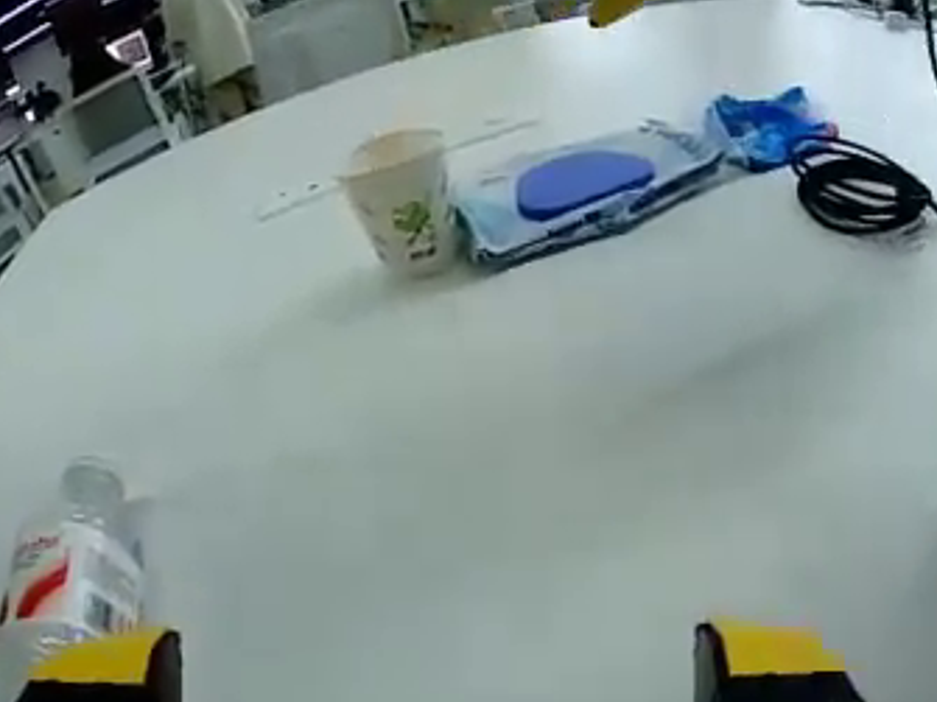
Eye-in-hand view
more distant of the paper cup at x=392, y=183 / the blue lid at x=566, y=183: The blue lid.
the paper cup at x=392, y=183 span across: 5.5 cm.
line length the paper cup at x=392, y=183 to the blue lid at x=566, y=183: 13.9 cm.
